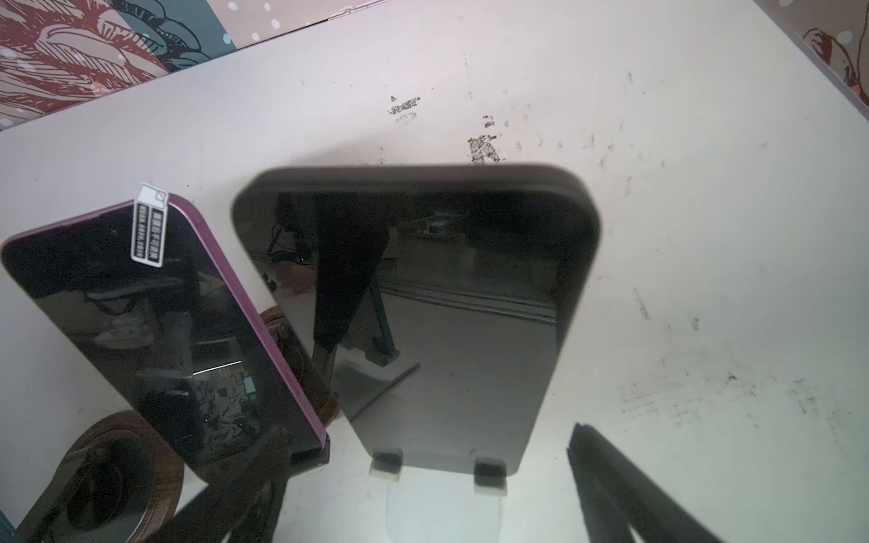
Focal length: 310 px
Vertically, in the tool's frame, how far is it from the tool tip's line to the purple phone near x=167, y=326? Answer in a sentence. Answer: Shift 0.8 cm up to line up.
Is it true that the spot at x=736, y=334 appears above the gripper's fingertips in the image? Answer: Yes.
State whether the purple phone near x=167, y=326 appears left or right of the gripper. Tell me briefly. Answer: Left.
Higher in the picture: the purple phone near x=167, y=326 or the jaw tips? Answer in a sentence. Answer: The purple phone near x=167, y=326 is higher in the picture.
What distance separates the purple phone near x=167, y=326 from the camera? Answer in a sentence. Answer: I'd say 13.0 cm.
